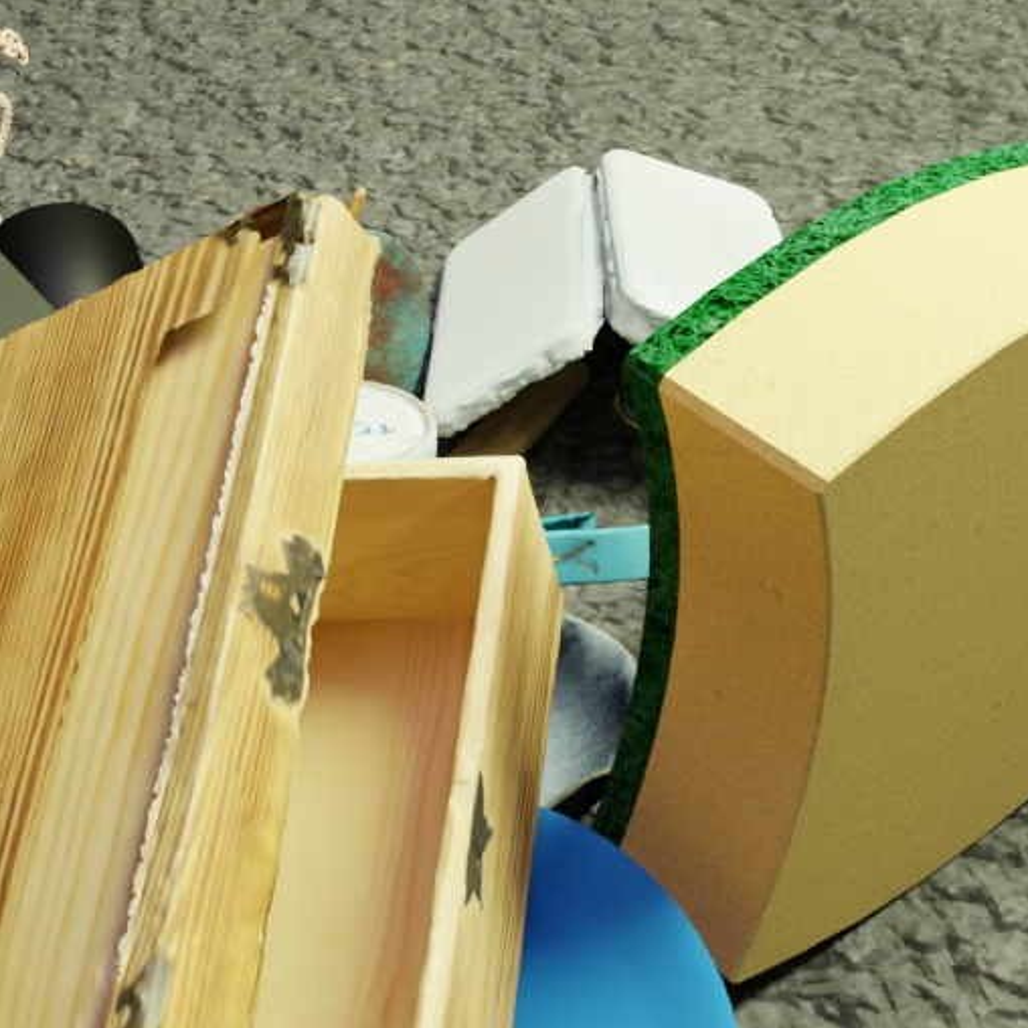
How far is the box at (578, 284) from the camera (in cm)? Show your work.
Edges: (422, 390), (773, 214)
Real size ≈ 18.3 cm
Apparent size = sqrt((773 - 422)^2 + (390 - 214)^2) = 393 px
Focal length ≈ 1860 px
Distance from the camera = focal length * real size / apparent size = 1860 * 18.3 / 393 = 86.6 cm
